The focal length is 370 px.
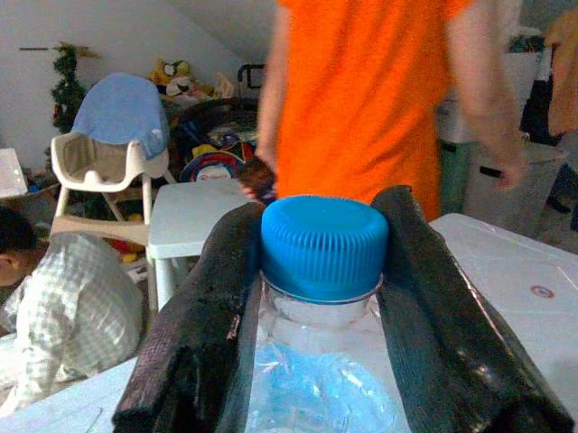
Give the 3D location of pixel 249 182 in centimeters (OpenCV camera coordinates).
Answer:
(-9.0, -6.6, 85.0)

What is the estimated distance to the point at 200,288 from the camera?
0.209 feet

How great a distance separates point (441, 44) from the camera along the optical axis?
0.595m

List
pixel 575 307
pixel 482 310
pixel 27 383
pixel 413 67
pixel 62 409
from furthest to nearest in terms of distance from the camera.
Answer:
1. pixel 27 383
2. pixel 413 67
3. pixel 575 307
4. pixel 62 409
5. pixel 482 310

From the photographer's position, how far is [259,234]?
0.272 feet

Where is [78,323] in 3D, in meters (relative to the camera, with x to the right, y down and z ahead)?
(-0.560, 0.299, 0.969)

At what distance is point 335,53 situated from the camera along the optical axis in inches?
24.46

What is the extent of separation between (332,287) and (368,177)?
0.617 metres

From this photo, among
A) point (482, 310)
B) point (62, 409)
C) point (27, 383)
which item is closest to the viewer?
point (482, 310)

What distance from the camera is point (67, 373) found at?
3.367 ft

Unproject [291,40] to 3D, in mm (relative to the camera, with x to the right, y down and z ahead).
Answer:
(5, -316, 676)

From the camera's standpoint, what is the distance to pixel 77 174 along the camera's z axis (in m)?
1.381

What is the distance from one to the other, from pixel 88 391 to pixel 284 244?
11.30 inches

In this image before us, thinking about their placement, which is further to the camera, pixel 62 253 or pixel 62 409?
pixel 62 253

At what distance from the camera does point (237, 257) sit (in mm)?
71

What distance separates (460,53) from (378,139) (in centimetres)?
18.3

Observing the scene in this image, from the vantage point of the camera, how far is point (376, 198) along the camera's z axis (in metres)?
0.097

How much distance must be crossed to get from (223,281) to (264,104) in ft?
2.630

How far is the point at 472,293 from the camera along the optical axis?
64 mm

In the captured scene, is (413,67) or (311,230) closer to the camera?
(311,230)

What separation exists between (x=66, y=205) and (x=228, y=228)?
1.572 m

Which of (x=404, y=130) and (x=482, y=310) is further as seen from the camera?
(x=404, y=130)

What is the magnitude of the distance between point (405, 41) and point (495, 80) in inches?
6.35
